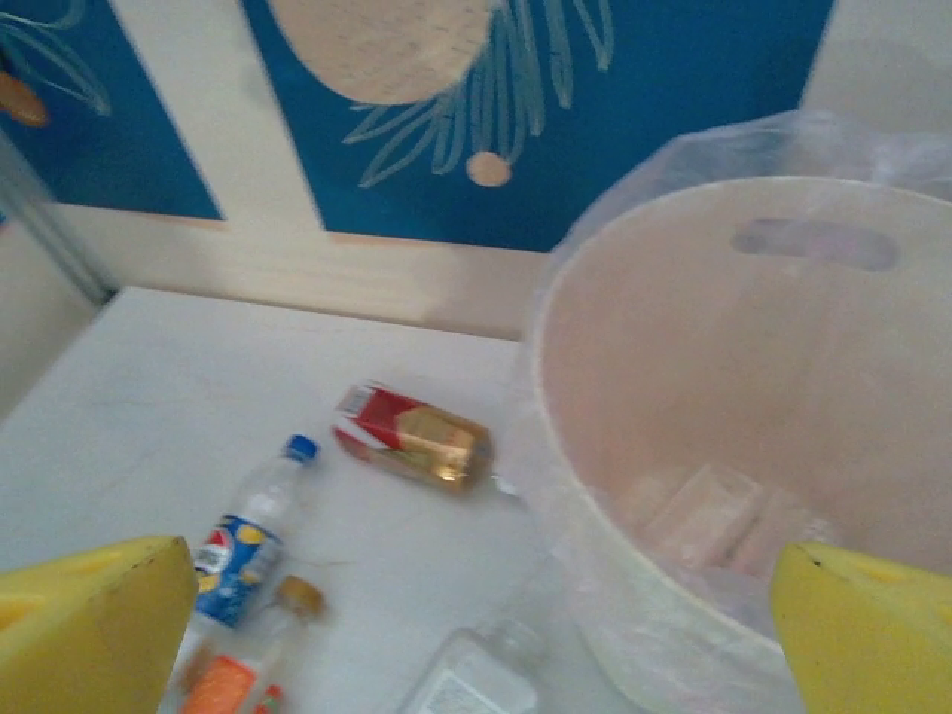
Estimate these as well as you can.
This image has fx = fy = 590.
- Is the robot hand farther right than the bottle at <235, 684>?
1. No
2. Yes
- 2
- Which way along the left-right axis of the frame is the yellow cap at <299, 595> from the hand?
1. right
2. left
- 2
